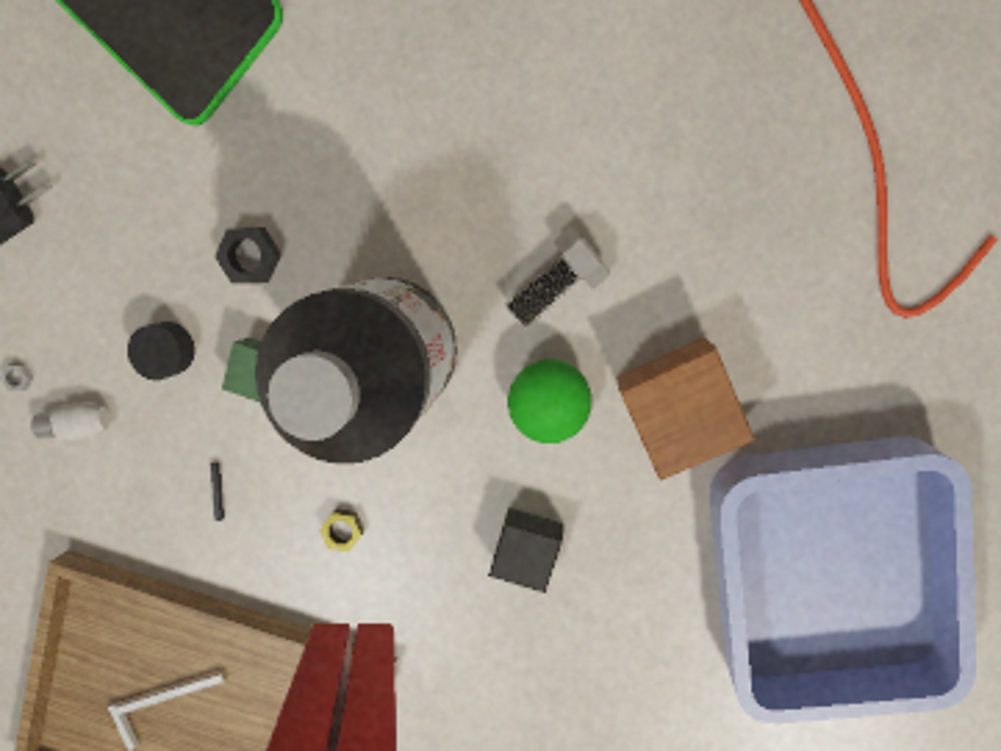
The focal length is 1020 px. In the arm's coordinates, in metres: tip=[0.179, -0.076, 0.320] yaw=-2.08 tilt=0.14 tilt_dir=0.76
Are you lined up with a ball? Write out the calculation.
Ball: at (550, 400)
Where the gripper would land: (514, 361)
Error right in the image ≈ 0.019 m
Error up in the image ≈ -0.012 m
Image right, in the arm's axes = (cos(yaw), sin(yaw)) = (cos(-2.08), sin(-2.08)) = (-0.487, -0.873)
Image up, in the arm's axes = (-sin(yaw), cos(yaw)) = (0.873, -0.487)
Move = error right × image right + error up × image up = 0.019 × (-0.487, -0.873) + (-0.012) × (0.873, -0.487) = (-0.020, -0.011) m
New position = tip + move = (0.179, -0.076) + (-0.020, -0.011) = (0.159, -0.087) m
Distance to move = √((-0.020)² + (-0.011)²) = 0.023 m
Lined up (within 0.02 m)? 0.023 ≥ 0.02, so no
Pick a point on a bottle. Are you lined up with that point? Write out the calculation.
Bottle: at (356, 367)
Where the gripper would land: (514, 361)
Error right in the image ≈ -0.050 m
Error up in the image ≈ 0.012 m
Image right, in the arm's axes = (cos(yaw), sin(yaw)) = (cos(-2.08), sin(-2.08)) = (-0.487, -0.873)
Image up, in the arm's axes = (-sin(yaw), cos(yaw)) = (0.873, -0.487)
Move = error right × image right + error up × image up = -0.050 × (-0.487, -0.873) + 0.012 × (0.873, -0.487) = (0.035, 0.038) m
New position = tip + move = (0.179, -0.076) + (0.035, 0.038) = (0.214, -0.038) m
Distance to move = √(0.035² + 0.038²) = 0.052 m
Lined up (within 0.02 m)? 0.052 ≥ 0.02, so no
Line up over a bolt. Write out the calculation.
Bolt: at (558, 278)
Where the gripper would land: (514, 361)
Error right in the image ≈ 0.020 m
Error up in the image ≈ 0.041 m
Image right, in the arm's axes = (cos(yaw), sin(yaw)) = (cos(-2.08), sin(-2.08)) = (-0.487, -0.873)
Image up, in the arm's axes = (-sin(yaw), cos(yaw)) = (0.873, -0.487)
Move = error right × image right + error up × image up = 0.020 × (-0.487, -0.873) + 0.041 × (0.873, -0.487) = (0.026, -0.037) m
New position = tip + move = (0.179, -0.076) + (0.026, -0.037) = (0.205, -0.113) m
Distance to move = √(0.026² + (-0.037)²) = 0.045 m
Already lined up (within 0.02 m)? 0.045 ≥ 0.02, so no
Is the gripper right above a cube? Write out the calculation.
Cube: at (686, 408)
Where the gripper would land: (514, 361)
Error right in the image ≈ 0.079 m
Error up in the image ≈ -0.012 m
Image right, in the arm's axes = (cos(yaw), sin(yaw)) = (cos(-2.08), sin(-2.08)) = (-0.487, -0.873)
Image up, in the arm's axes = (-sin(yaw), cos(yaw)) = (0.873, -0.487)
Move = error right × image right + error up × image up = 0.079 × (-0.487, -0.873) + (-0.012) × (0.873, -0.487) = (-0.049, -0.063) m
New position = tip + move = (0.179, -0.076) + (-0.049, -0.063) = (0.130, -0.139) m
Distance to move = √((-0.049)² + (-0.063)²) = 0.080 m
Lined up (within 0.02 m)? 0.080 ≥ 0.02, so no
